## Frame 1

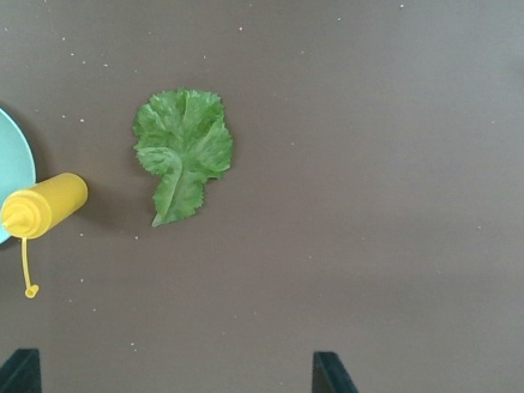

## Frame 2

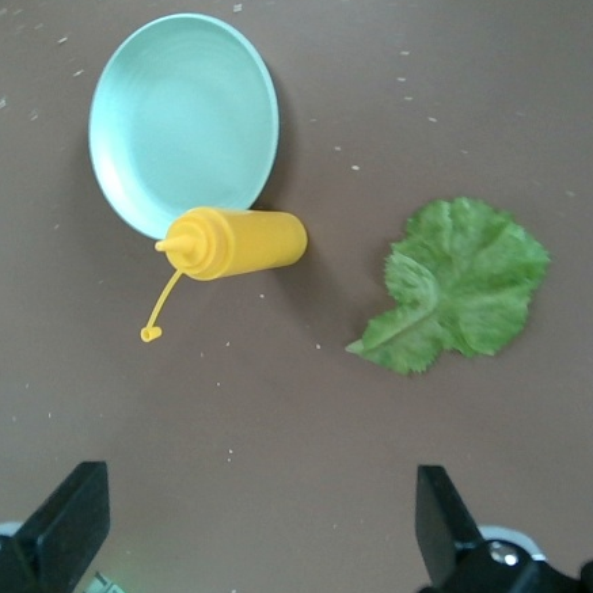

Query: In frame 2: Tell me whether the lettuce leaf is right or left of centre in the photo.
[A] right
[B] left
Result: A
